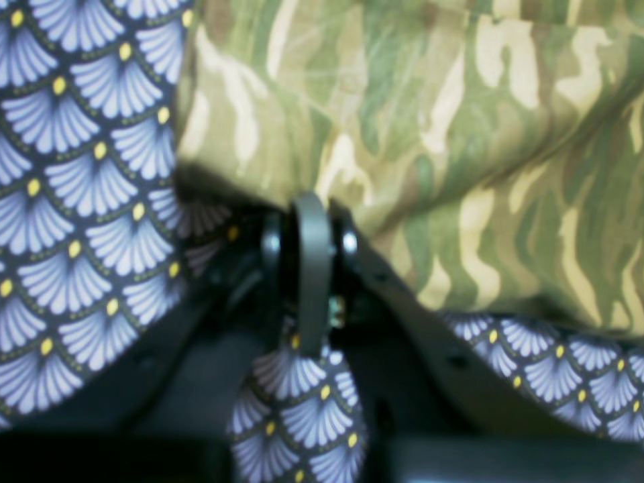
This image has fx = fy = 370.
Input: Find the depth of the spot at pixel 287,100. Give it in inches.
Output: It's about 5.4 in away.
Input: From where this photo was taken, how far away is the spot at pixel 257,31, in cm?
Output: Approximately 13.6 cm.
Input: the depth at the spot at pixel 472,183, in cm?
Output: 16.0 cm or so.
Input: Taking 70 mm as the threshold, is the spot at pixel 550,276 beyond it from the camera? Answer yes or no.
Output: Yes
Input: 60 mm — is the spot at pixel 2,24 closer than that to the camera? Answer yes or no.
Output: No
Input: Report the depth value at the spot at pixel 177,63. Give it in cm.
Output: Estimated at 14.7 cm.
